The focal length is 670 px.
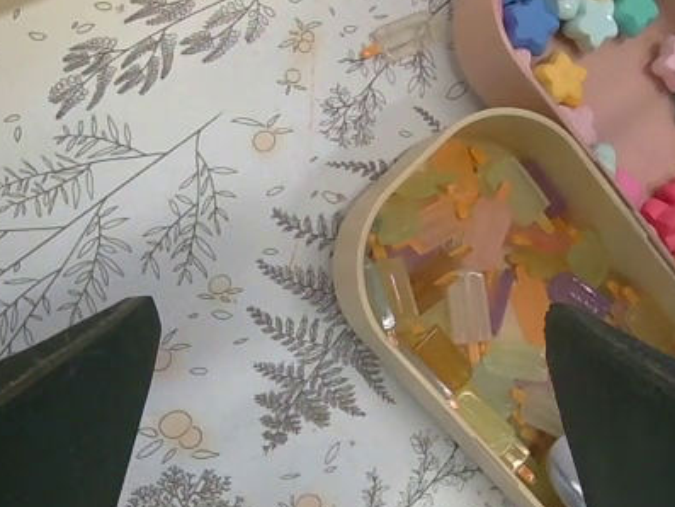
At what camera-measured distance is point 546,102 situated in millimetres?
235

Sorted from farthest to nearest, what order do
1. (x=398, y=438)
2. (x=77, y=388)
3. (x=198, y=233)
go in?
(x=398, y=438), (x=198, y=233), (x=77, y=388)

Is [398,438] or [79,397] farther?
[398,438]

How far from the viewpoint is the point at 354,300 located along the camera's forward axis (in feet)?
0.737

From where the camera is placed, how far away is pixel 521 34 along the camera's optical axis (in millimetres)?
258

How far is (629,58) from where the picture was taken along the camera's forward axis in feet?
0.945

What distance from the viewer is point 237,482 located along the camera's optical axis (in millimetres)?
248

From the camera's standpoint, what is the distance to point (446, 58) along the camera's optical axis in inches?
10.66

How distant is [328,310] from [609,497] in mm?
154

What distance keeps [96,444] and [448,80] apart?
20.4 cm

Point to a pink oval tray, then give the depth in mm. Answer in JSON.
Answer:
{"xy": [480, 11], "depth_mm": 237}

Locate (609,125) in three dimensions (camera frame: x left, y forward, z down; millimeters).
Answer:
(-119, 286, -56)

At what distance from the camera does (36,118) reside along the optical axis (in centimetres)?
23.0

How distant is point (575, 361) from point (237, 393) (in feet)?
0.484

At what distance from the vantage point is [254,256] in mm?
250

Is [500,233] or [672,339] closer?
[500,233]

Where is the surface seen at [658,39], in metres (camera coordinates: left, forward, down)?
(-0.144, 0.291, -0.096)

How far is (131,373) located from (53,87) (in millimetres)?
137
